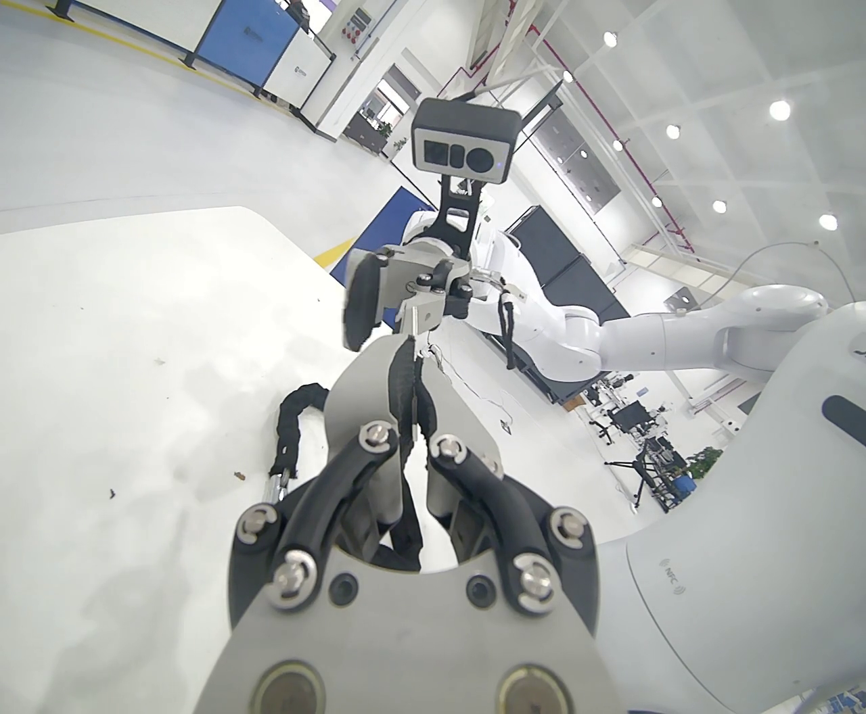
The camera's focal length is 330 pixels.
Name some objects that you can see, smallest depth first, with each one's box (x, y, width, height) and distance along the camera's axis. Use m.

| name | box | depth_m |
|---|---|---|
| blue cabinet | [195, 0, 104, 87] | 3.424 |
| white cabinet | [263, 30, 67, 78] | 4.423 |
| black tripod | [605, 446, 77, 67] | 5.150 |
| green plant | [677, 446, 46, 34] | 5.261 |
| black monitor | [610, 401, 42, 32] | 5.589 |

